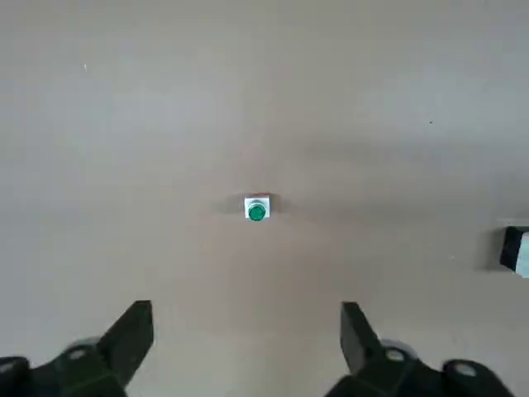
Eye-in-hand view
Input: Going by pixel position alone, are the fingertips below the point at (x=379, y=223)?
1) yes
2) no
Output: 1)
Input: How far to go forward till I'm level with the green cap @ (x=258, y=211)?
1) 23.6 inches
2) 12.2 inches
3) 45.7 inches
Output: 2)
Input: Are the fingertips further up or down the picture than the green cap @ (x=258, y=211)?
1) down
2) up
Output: 1)
